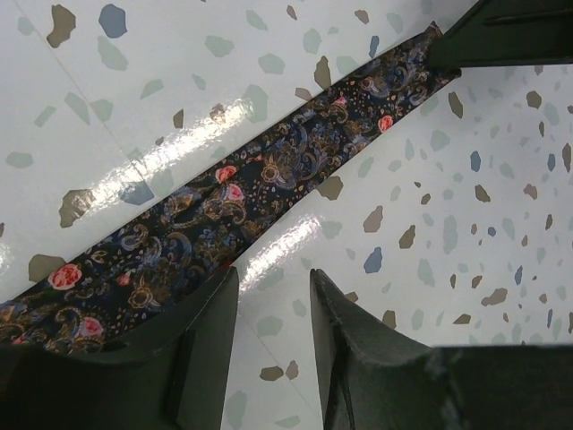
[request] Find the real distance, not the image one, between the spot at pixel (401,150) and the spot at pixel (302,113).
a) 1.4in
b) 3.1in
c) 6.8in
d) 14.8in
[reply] b) 3.1in
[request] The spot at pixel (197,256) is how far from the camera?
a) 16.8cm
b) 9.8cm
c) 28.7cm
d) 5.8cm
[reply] a) 16.8cm
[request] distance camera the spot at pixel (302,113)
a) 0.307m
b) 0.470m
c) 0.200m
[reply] c) 0.200m
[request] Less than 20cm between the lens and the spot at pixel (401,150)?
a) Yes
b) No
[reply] b) No
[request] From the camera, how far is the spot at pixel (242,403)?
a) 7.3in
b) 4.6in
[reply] a) 7.3in
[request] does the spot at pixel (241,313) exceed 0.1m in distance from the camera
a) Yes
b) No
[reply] a) Yes
